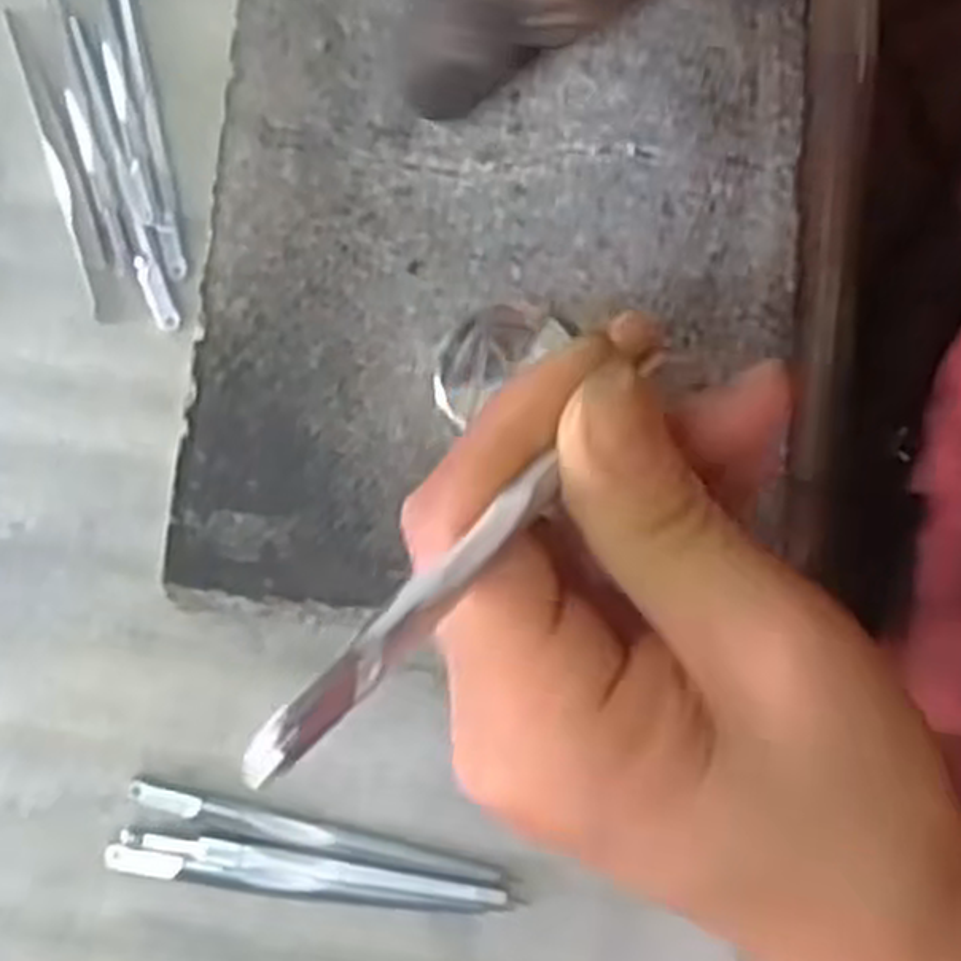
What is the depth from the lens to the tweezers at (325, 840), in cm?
34.2
